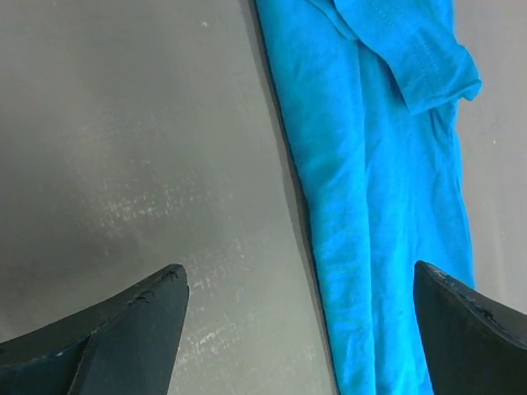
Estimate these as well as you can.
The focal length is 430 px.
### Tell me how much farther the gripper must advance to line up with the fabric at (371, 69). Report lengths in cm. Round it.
11 centimetres

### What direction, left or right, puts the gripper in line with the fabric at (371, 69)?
right

